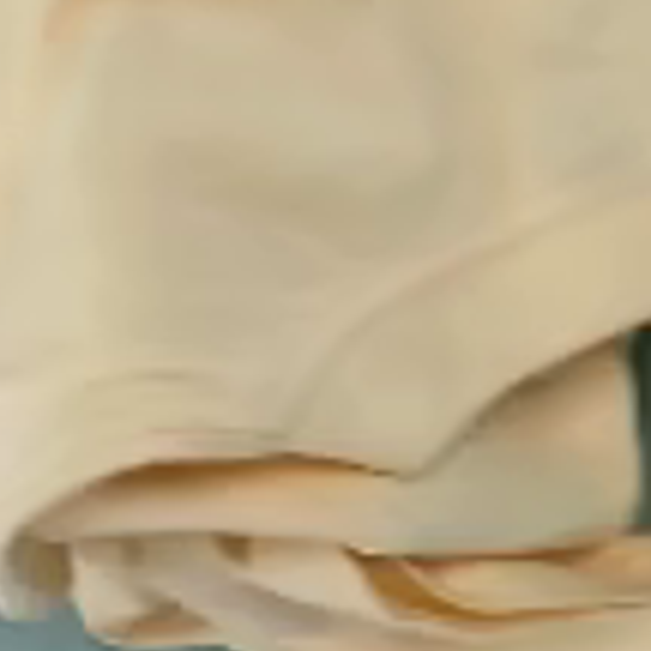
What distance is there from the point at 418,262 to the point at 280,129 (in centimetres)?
3.2

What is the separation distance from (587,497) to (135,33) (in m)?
0.111

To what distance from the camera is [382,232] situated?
234mm

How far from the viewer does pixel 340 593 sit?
0.253 m

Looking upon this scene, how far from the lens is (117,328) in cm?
23.4

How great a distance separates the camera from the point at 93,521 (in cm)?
24.4

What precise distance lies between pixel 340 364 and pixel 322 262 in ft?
0.057

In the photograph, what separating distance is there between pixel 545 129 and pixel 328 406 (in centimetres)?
5.8

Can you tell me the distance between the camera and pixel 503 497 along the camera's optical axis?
24.3 centimetres

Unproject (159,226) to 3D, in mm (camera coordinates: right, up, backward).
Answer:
(-28, 17, -234)

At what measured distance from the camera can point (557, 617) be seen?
0.261 m

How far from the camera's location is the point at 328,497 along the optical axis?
0.782 ft

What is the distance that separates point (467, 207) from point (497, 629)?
79mm

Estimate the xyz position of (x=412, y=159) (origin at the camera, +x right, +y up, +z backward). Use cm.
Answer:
(1.4, 2.7, -23.5)

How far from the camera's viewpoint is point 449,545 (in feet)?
0.802

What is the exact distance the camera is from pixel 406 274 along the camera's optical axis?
0.235 metres

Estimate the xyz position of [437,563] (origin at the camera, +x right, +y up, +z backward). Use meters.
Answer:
(0.021, -0.044, -0.254)
